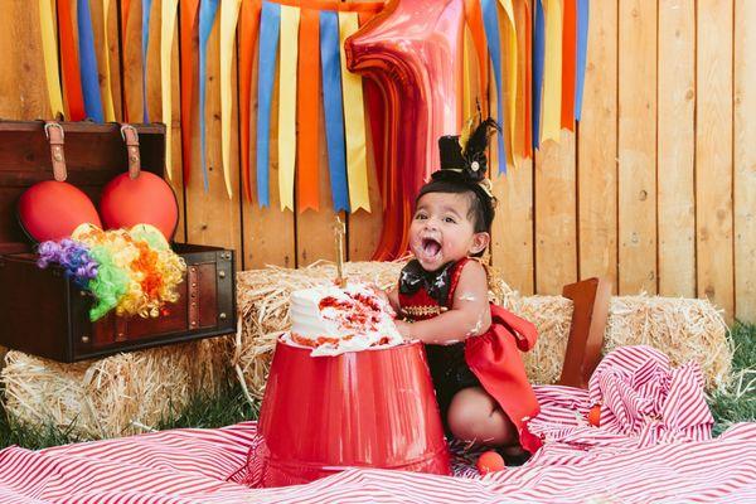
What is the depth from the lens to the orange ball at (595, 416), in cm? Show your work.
Edges: (595, 403), (593, 426)
Real size parallel to the image plane: about 5.5 cm
Size in pixels = sqrt((595 - 593)^2 + (426 - 403)^2) = 23 px
Focal length: about 910 px
Distance = focal length * real size / size in pixels = 910 * 5.5 / 23 = 217.6 cm
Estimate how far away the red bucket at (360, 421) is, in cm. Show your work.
Edges: (248, 459), (449, 459)
Real size parallel to the image plane: about 36.3 cm
Size in pixels = 449 - 248 = 201 px
Distance = focal length * real size / size in pixels = 910 * 36.3 / 201 = 164.3 cm
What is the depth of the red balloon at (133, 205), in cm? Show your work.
Edges: (99, 206), (178, 206)
Real size parallel to the image plane: about 21.4 cm
Size in pixels = 178 - 99 = 79 px
Distance = focal length * real size / size in pixels = 910 * 21.4 / 79 = 246.5 cm
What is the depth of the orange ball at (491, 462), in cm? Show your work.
Edges: (476, 465), (503, 458)
Real size parallel to the image plane: about 5.8 cm
Size in pixels = sqrt((503 - 476)^2 + (465 - 458)^2) = 28 px
Distance = focal length * real size / size in pixels = 910 * 5.8 / 28 = 188.5 cm
